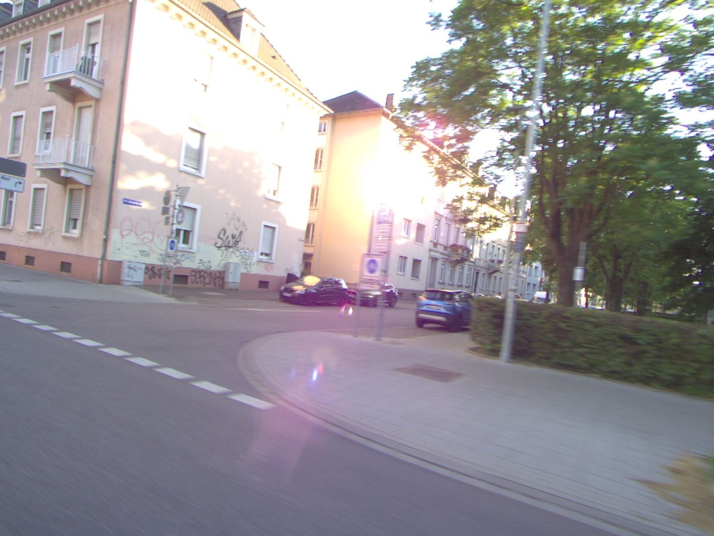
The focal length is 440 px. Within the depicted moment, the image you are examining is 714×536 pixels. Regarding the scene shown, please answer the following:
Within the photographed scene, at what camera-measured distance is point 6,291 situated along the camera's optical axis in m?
12.4

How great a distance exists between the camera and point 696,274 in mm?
16574

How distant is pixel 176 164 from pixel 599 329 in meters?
17.3

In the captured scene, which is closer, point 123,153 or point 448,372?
point 448,372

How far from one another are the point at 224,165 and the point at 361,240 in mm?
12898

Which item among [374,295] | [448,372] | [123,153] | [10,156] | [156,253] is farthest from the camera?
[10,156]

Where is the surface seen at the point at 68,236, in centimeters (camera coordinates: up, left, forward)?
(126, 1215, 1850)

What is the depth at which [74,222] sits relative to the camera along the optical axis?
1893cm

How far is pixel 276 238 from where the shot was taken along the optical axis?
25.3 metres

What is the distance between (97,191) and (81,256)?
2632mm

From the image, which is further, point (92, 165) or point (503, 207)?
point (503, 207)

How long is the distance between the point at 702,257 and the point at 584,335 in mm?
11454

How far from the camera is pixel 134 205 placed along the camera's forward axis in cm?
1769

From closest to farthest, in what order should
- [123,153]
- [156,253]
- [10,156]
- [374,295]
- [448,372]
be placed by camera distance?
[448,372]
[374,295]
[123,153]
[156,253]
[10,156]

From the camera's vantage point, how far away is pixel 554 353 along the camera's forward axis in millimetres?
9468

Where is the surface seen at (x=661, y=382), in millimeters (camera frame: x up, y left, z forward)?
(-2121, -5877, 8484)

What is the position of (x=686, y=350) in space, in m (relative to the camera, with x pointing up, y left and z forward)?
(-1.51, -6.22, 8.32)

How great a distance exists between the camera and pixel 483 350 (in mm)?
10741

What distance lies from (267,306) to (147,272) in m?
5.22

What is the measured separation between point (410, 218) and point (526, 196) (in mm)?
27370

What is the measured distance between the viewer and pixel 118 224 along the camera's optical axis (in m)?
17.2

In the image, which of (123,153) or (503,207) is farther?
(503,207)

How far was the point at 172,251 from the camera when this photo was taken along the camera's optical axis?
16446 mm
